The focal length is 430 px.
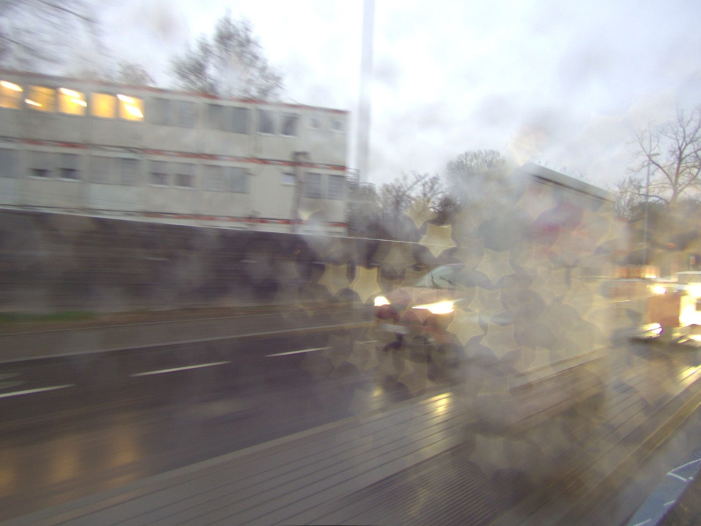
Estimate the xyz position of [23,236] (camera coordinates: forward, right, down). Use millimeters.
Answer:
(8387, -6525, -513)

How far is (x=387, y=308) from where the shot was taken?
7319mm

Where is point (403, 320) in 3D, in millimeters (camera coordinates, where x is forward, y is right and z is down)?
(7027, 846, 889)

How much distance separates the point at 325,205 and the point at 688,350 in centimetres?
1668

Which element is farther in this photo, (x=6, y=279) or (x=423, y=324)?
(x=6, y=279)

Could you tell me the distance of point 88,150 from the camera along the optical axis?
744 inches

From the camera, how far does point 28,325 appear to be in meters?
7.79

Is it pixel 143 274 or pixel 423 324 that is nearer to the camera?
pixel 423 324

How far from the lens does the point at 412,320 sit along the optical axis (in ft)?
23.5

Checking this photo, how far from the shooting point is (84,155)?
62.0 feet

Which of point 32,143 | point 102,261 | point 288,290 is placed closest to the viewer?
point 102,261

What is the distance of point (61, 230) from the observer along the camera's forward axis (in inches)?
348

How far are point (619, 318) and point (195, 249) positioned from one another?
9.05m

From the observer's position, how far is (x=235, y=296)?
11.7 meters

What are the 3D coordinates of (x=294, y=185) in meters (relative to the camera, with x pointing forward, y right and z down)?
(21.57, -2.82, -3.73)

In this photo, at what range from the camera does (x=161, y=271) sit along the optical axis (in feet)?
33.8

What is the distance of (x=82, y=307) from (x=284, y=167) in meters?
13.6

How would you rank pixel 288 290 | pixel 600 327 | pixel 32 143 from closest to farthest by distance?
pixel 600 327 → pixel 288 290 → pixel 32 143

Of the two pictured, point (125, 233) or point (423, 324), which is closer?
point (423, 324)

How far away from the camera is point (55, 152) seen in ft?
61.0

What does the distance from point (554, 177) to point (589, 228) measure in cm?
3421

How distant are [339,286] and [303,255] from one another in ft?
5.78

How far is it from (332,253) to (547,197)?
27730 millimetres
